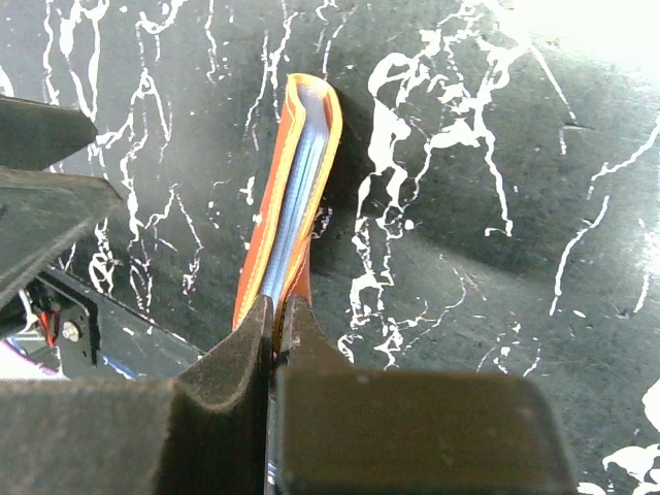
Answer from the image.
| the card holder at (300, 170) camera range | 165 mm |
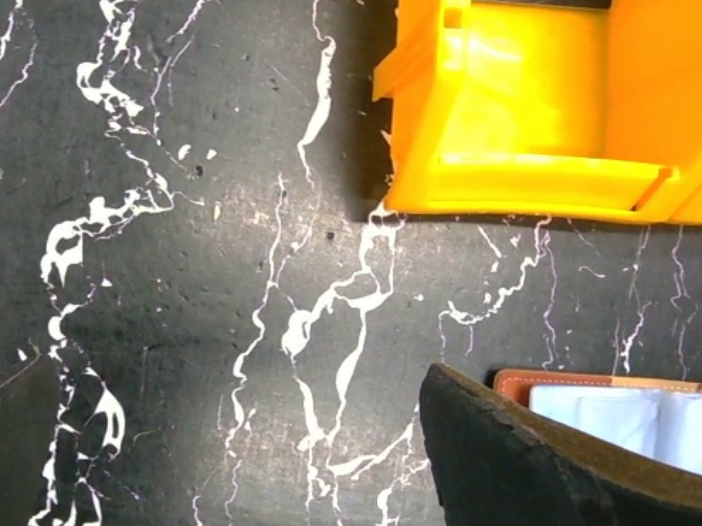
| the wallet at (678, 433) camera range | 294 mm |
